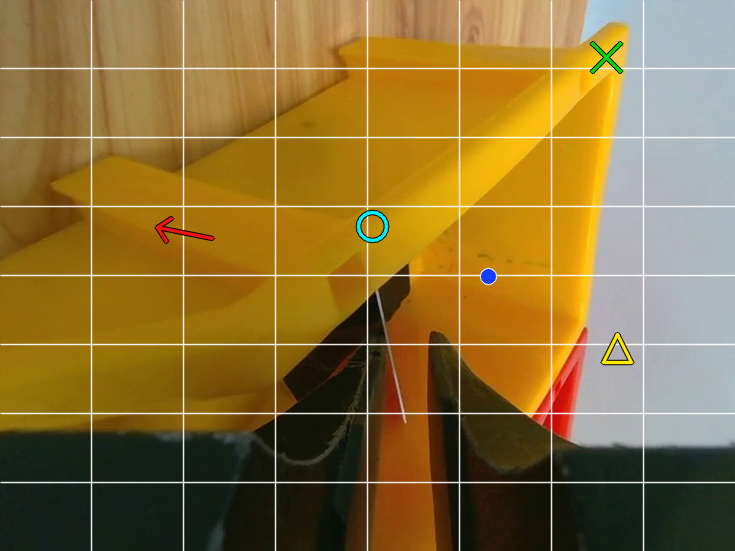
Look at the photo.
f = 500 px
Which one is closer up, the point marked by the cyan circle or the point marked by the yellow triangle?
the point marked by the cyan circle

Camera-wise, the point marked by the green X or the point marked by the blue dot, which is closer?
the point marked by the green X

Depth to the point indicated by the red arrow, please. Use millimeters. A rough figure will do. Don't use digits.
eighty-six millimetres

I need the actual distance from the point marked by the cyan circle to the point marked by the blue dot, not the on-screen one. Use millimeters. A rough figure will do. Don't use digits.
one hundred forty-three millimetres

